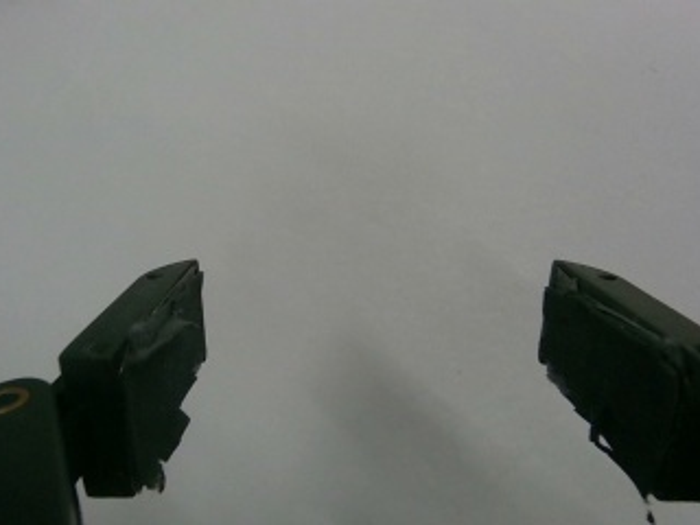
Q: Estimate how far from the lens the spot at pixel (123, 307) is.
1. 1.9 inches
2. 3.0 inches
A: 2
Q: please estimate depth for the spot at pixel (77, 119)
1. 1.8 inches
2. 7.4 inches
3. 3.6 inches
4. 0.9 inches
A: 2
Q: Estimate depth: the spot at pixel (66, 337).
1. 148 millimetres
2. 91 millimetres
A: 1
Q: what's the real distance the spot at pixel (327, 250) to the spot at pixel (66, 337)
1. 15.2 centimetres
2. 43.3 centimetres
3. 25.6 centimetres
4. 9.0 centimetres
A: 4
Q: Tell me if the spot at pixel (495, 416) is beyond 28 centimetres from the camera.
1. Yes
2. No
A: 2
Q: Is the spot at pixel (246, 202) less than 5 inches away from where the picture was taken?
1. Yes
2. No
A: 2
